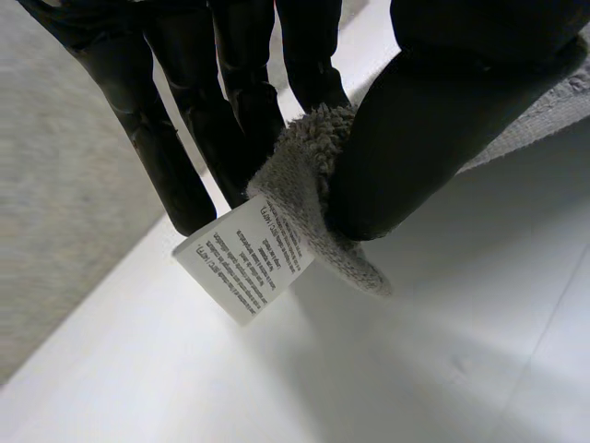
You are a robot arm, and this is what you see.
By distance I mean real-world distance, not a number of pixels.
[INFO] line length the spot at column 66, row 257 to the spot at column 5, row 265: 2.8 inches
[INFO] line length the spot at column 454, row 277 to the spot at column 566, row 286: 2.0 inches
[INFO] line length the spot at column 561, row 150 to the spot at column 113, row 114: 21.3 inches
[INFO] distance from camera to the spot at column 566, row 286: 6.3 inches
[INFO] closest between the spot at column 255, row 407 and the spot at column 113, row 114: The spot at column 255, row 407
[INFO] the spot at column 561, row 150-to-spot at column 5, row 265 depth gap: 11.0 inches
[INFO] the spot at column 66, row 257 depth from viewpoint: 20.7 inches
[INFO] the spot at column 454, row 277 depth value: 7.7 inches
